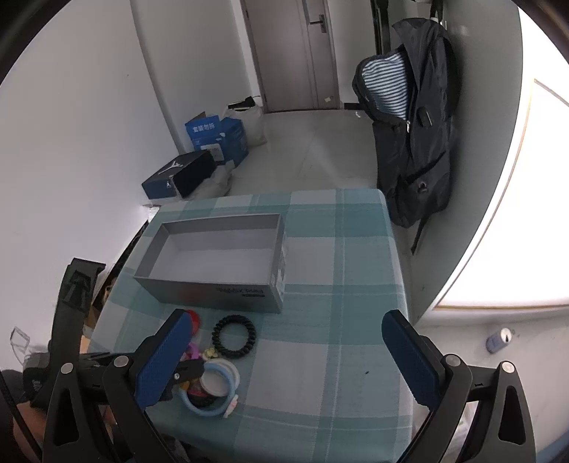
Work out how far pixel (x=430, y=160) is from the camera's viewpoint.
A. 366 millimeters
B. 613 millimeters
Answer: A
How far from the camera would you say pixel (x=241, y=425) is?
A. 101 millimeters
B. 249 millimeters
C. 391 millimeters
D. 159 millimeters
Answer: D
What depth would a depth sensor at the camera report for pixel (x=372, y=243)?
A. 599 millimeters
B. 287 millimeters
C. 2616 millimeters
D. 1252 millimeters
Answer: B
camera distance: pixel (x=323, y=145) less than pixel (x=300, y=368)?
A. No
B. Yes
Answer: A
